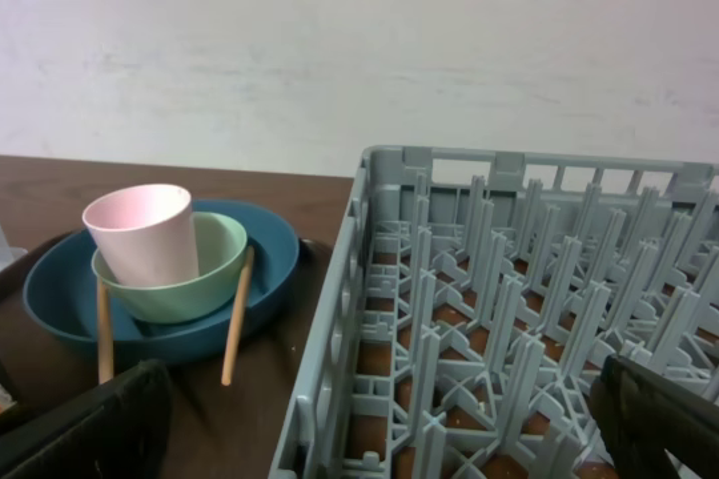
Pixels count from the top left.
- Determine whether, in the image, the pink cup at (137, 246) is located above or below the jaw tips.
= above
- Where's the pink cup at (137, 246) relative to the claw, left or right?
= left
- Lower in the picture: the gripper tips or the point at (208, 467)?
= the point at (208, 467)
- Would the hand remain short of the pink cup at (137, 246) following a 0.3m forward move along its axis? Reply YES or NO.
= NO
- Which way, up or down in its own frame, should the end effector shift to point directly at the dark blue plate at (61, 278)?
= down
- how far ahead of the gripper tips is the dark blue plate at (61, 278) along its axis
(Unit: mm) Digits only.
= 224
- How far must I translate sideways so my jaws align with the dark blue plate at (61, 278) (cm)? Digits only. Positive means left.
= 25.3
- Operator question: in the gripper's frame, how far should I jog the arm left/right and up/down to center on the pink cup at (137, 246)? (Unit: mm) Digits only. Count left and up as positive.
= 170, -61
